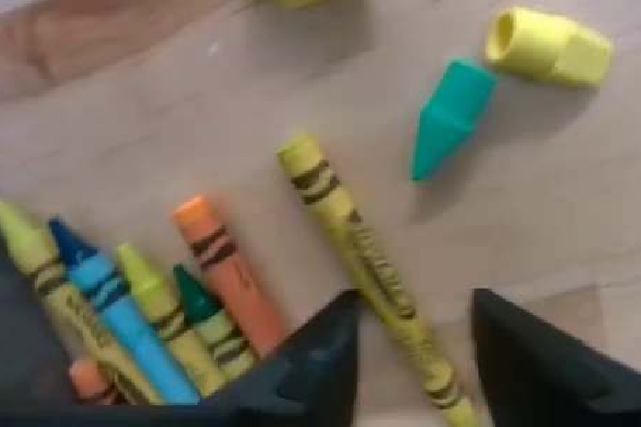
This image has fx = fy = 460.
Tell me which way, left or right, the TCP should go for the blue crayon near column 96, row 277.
Left, as far as I can tell.
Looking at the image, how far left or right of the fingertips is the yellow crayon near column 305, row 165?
For the yellow crayon near column 305, row 165: 25 mm to the left.
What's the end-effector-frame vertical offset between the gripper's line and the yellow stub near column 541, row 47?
Move 59 mm up.
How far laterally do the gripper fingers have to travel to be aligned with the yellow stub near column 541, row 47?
About 20 mm to the right, I think.
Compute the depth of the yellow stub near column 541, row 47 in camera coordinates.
I'd say 82 mm.
